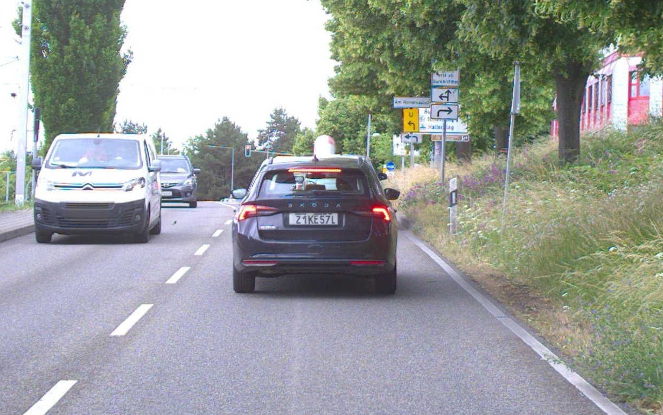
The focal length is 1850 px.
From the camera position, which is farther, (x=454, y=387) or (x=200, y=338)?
(x=200, y=338)

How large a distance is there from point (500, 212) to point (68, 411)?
20146 mm

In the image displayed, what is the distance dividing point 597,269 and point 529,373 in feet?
18.0

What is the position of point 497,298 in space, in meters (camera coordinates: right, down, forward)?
(1.75, 0.96, 19.54)

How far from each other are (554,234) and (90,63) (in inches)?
1592

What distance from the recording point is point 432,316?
17401 mm

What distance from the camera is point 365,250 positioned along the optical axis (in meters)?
18.5

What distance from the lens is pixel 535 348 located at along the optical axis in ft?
48.1

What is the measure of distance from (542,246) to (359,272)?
20.0ft

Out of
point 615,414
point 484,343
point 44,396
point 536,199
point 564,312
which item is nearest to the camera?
point 615,414

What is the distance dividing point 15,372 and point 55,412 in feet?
6.76

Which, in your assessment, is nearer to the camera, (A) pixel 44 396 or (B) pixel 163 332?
(A) pixel 44 396

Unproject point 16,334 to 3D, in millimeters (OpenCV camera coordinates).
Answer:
(-2627, 1051, 15453)

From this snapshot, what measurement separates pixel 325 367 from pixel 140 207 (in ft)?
59.0

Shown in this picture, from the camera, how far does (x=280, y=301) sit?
1900 centimetres

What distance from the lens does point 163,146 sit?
3234 cm

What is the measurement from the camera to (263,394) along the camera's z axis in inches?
458

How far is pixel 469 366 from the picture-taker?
1346cm

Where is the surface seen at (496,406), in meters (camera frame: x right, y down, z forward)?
(1.02, 1.21, 11.35)

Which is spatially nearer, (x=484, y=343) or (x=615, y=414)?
(x=615, y=414)

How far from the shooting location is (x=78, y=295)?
19565 millimetres

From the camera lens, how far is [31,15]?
210ft

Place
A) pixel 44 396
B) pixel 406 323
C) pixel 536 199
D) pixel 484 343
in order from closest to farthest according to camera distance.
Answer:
pixel 44 396
pixel 484 343
pixel 406 323
pixel 536 199
